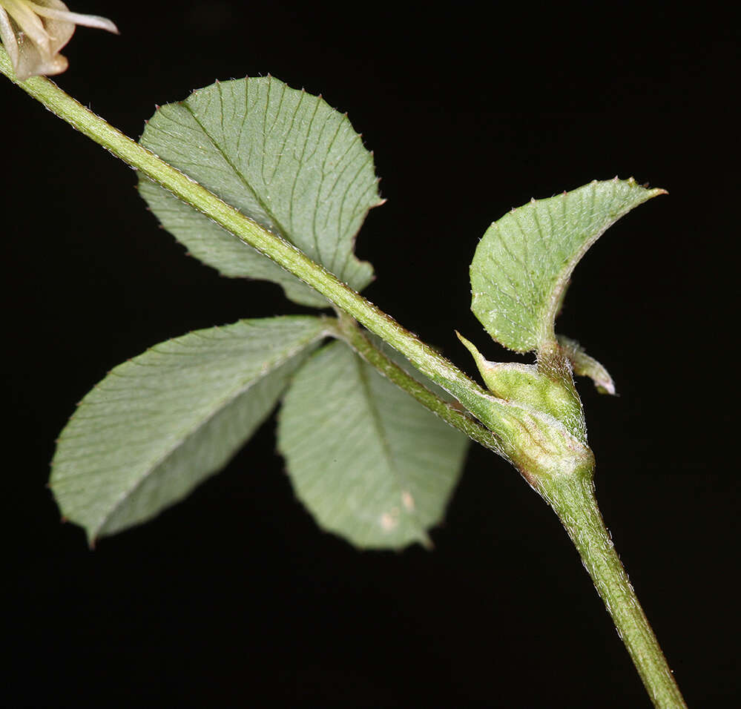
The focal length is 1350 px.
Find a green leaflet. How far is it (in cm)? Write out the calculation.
Location: (173, 419)
Endpoints: (59, 506), (311, 317)
Apparent size = √((311 - 59)² + (506 - 317)²) = 315 px
Physical size ≈ 1.0 cm
Depth = focal length × physical size / apparent size = 1350 × 1.0 / 315 = 4.3 cm
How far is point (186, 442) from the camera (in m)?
0.04
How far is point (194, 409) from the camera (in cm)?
4.4
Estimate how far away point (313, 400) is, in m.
0.05
